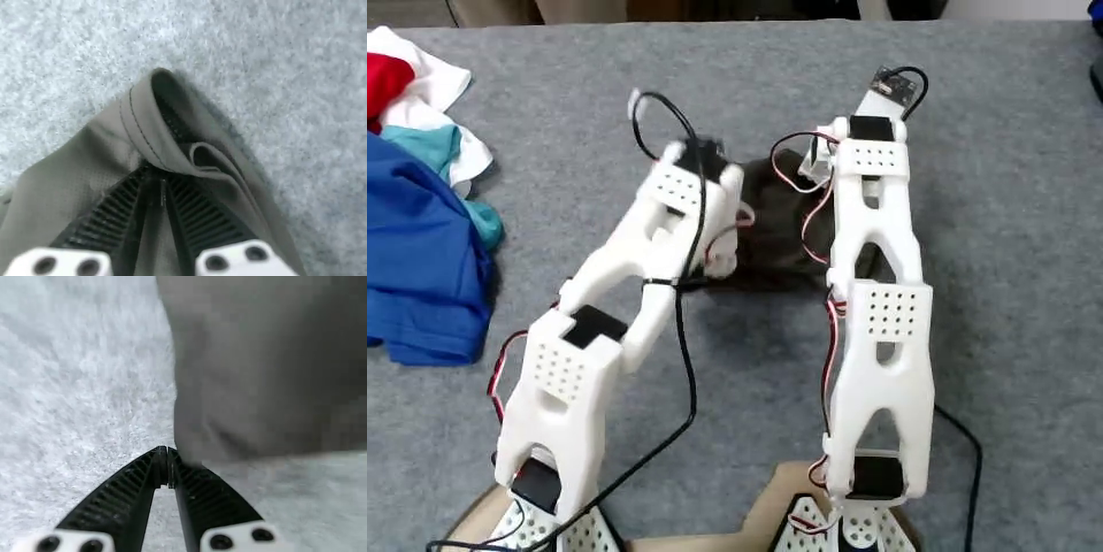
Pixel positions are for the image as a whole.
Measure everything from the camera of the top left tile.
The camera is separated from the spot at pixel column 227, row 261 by 7 cm.
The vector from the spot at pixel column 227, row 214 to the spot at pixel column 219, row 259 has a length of 2 cm.
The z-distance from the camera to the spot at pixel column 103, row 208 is 9 cm.
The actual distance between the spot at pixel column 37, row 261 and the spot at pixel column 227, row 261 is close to 5 cm.
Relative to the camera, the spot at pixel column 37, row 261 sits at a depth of 7 cm.
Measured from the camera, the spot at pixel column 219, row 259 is 7 cm away.
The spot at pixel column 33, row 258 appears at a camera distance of 7 cm.
